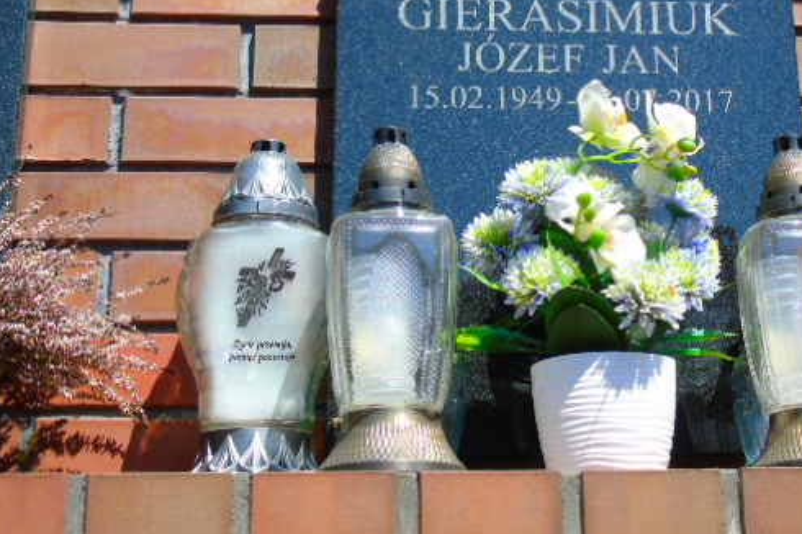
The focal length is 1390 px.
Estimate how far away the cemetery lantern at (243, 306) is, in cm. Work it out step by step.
Edges: (256, 140), (262, 473)
Actual span ≈ 28.9 cm
Apparent span = √((262 − 256)² + (473 − 140)²) = 333 px
Depth = focal length × actual span ÷ apparent span = 1390 × 28.9 ÷ 333 = 120.6 cm
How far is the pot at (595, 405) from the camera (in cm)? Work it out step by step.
Edges: (532, 403), (676, 403)
Actual span ≈ 12.5 cm
Apparent span = 676 − 532 = 144 px
Depth = focal length × actual span ÷ apparent span = 1390 × 12.5 ÷ 144 = 120.7 cm
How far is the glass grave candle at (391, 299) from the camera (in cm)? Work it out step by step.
Edges: (400, 127), (391, 469)
Actual span ≈ 30.1 cm
Apparent span = √((400 − 391)² + (469 − 127)²) = 342 px
Depth = focal length × actual span ÷ apparent span = 1390 × 30.1 ÷ 342 = 122.3 cm
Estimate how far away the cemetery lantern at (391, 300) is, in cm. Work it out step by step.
Edges: (393, 126), (391, 471)
Actual span ≈ 30.3 cm
Apparent span = √((393 − 391)² + (471 − 126)²) = 345 px
Depth = focal length × actual span ÷ apparent span = 1390 × 30.3 ÷ 345 = 122.1 cm
